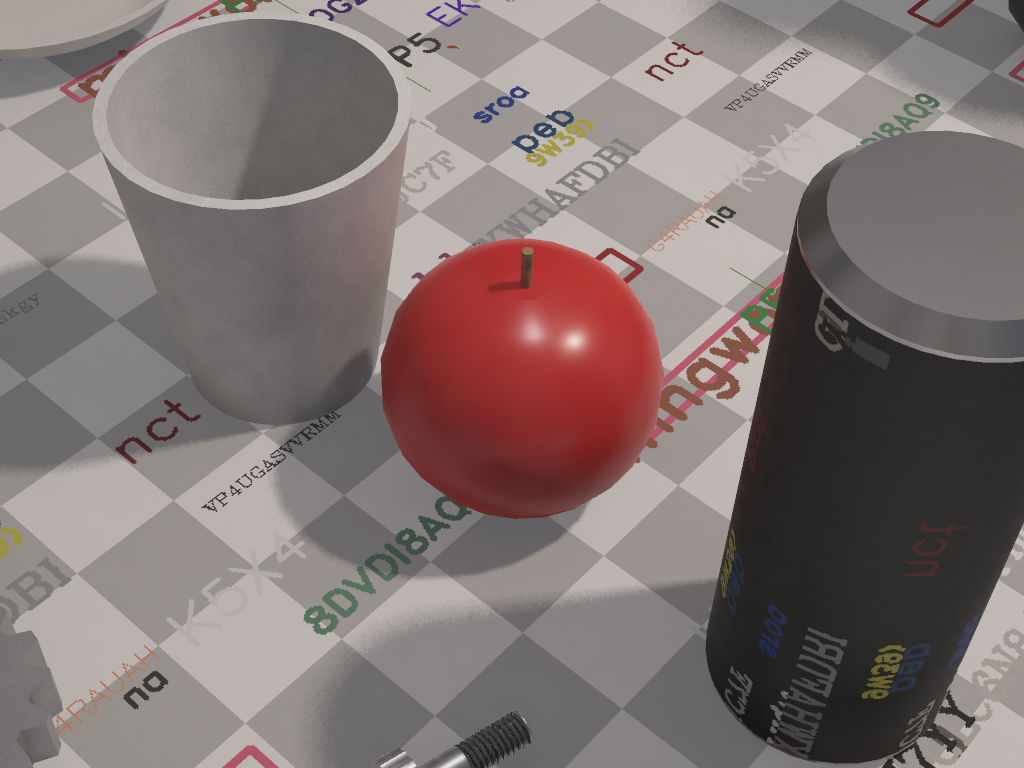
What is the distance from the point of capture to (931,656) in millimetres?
301

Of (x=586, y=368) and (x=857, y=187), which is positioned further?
(x=586, y=368)

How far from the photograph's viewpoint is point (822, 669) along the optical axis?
30.4 centimetres

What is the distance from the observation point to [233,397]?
0.386m

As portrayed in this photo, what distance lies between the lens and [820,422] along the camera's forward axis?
26.1 cm

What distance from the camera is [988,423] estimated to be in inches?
9.72

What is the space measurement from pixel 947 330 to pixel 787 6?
30.9cm

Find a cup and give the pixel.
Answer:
(275, 263)

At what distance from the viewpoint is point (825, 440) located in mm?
263

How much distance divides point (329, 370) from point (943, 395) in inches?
7.00

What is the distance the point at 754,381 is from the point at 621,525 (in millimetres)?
60

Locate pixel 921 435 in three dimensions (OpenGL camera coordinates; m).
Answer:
(0.065, -0.008, -0.250)

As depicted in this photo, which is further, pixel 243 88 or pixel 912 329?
pixel 243 88

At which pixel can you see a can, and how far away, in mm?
(878,450), 256 mm

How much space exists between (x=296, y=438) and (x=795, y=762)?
144mm

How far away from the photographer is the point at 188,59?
37.0cm

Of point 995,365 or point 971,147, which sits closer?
point 995,365

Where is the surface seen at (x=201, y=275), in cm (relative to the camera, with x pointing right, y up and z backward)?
(-6.9, 2.4, -34.6)

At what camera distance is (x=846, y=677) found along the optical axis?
30.4 centimetres
